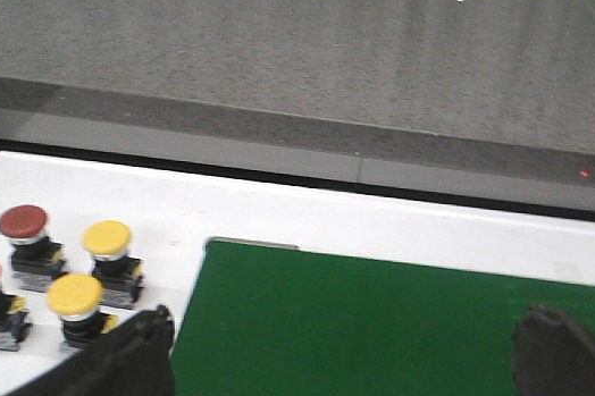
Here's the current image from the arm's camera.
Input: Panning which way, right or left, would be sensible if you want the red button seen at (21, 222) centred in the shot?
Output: Left
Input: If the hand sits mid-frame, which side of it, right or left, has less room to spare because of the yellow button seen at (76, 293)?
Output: Left
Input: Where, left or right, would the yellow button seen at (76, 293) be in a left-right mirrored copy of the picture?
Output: Right
